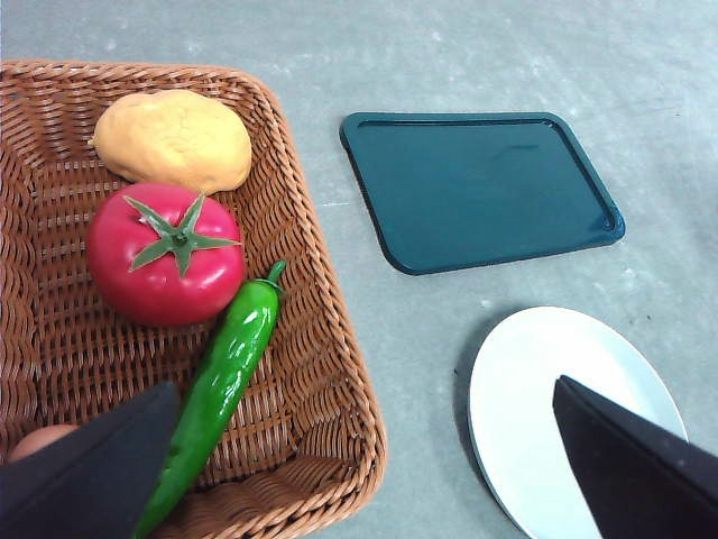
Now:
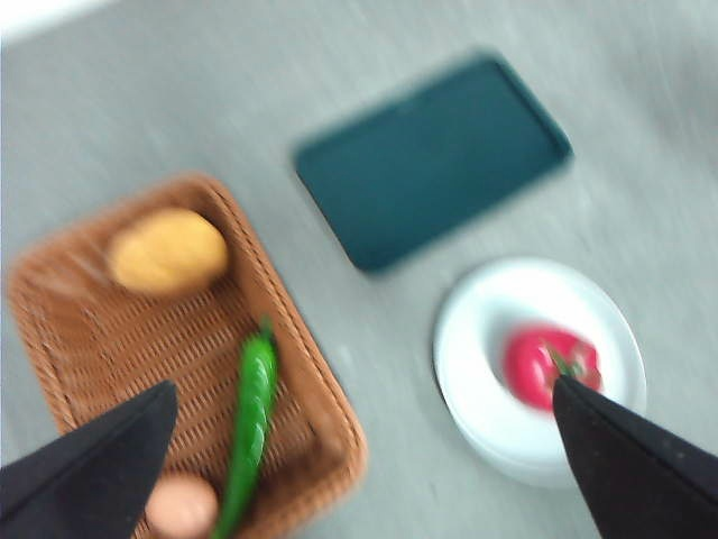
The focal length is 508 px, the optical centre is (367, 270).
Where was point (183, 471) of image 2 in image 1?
hidden
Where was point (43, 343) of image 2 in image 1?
out of view
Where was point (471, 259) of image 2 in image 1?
[514, 295]
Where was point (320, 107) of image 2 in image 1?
[380, 91]
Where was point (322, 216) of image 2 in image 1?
[360, 191]
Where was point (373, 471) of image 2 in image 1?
[357, 517]
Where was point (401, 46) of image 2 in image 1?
[470, 75]
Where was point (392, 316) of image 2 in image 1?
[417, 325]
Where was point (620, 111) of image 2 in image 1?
[664, 211]
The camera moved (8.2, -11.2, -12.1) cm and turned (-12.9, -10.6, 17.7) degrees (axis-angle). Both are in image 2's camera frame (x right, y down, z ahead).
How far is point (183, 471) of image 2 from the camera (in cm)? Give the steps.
Match in image 1: hidden, so can't triangulate
Estimated depth ≈ 42.9 cm
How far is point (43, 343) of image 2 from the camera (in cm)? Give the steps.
Match in image 1: out of view, so can't triangulate
Estimated depth ≈ 41.7 cm
